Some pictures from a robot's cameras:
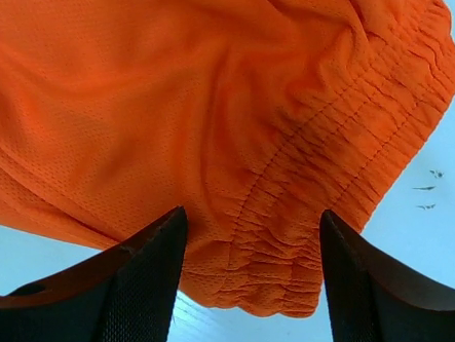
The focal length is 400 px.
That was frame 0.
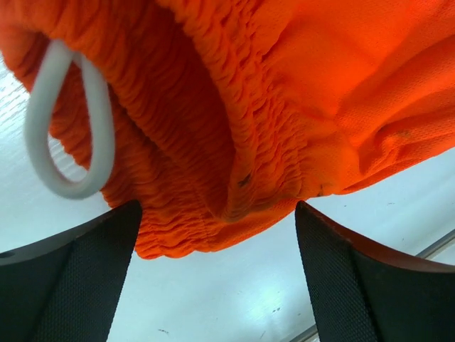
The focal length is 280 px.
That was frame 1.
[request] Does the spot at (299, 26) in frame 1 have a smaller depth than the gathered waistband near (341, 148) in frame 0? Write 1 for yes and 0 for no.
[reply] 1
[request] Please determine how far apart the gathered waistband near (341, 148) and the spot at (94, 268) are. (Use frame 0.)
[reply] around 4.1 inches
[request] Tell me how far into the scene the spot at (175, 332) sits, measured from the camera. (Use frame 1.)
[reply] around 10.1 inches
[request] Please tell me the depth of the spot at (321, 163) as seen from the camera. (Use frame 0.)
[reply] around 6.3 inches
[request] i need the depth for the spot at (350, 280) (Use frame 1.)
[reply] around 3.2 inches
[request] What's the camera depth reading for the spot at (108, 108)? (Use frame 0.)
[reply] around 6.3 inches
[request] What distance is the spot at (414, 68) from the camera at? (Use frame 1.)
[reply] around 6.1 inches
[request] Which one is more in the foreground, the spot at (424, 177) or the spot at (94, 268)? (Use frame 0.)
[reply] the spot at (94, 268)
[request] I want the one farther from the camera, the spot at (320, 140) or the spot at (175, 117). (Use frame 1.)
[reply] the spot at (320, 140)
